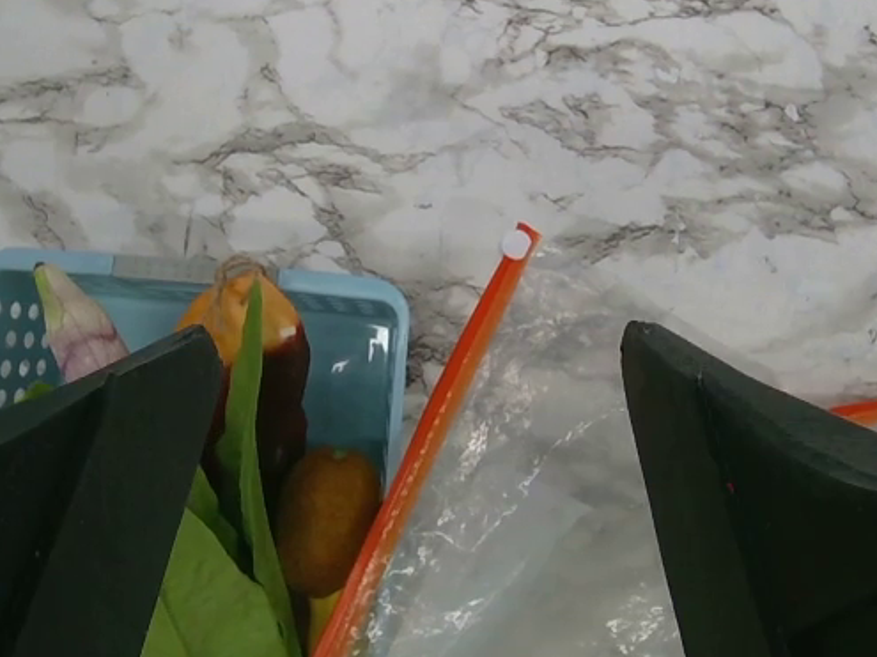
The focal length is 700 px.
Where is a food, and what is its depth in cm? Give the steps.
Position in the image: (330, 503)
Endpoints: (291, 589), (351, 452)
Size in the image = sqrt((351 - 291)^2 + (589 - 452)^2) = 150 px
Physical size ≈ 6.5 cm
Distance = focal length * physical size / size in the image = 700 * 6.5 / 150 = 30.3 cm
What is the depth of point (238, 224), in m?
0.420
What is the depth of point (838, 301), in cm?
43.6
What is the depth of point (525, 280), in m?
0.426
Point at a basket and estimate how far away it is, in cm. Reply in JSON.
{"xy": [365, 392], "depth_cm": 40.9}
